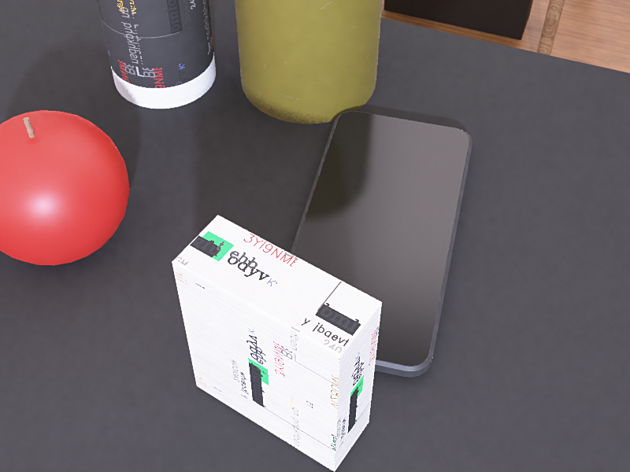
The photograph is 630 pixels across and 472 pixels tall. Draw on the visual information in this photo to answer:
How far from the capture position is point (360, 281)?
0.411 m

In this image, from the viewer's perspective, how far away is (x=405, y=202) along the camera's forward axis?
1.452 feet

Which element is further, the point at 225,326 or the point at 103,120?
the point at 103,120

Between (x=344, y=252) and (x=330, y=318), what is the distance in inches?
4.93

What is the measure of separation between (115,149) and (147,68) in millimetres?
84

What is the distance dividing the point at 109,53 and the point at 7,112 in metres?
0.069

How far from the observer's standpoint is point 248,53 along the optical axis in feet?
1.554

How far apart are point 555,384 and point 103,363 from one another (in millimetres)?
201

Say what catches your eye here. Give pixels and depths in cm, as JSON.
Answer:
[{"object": "phone", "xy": [389, 224], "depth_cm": 43.3}]

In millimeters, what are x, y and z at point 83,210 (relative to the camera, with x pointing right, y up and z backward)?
(-103, 11, -387)

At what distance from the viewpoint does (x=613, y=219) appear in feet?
1.465

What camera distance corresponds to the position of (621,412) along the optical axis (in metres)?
0.377

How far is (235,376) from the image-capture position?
0.351m

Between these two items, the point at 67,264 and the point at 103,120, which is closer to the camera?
the point at 67,264

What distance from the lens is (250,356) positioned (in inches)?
13.02

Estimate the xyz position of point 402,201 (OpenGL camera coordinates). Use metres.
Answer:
(0.044, 0.017, -0.443)

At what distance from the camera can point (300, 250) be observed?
0.423m

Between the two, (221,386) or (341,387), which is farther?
(221,386)
